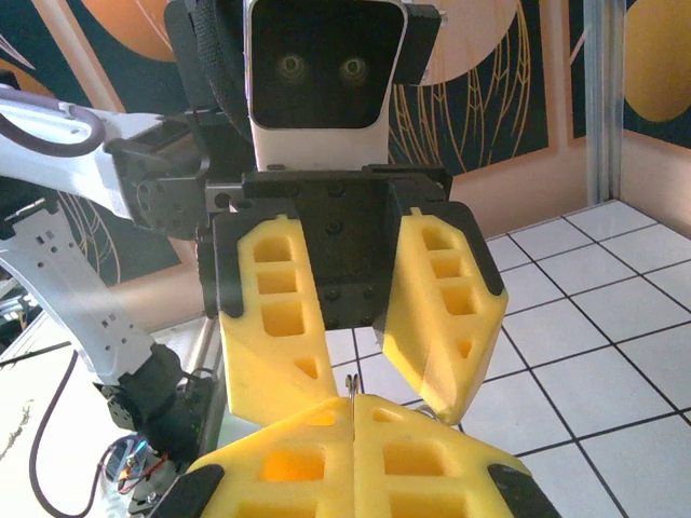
In this image, the depth of the surface at [599, 264] is roughly 61cm.
Between the surface at [197, 450] and the surface at [620, 400], the lens is nearest to the surface at [620, 400].
The surface at [38, 45] lies at roughly 61cm from the camera.
In this image, the depth of the surface at [109, 389] is roughly 48cm.
distance from the surface at [38, 45] to the surface at [599, 264] is roughly 87cm
The range from the camera to the surface at [119, 21] is 61cm.
The distance between the lens and the surface at [566, 95] is 71cm.
A string stretched from the surface at [197, 450] to the surface at [119, 21] would measure 61cm.
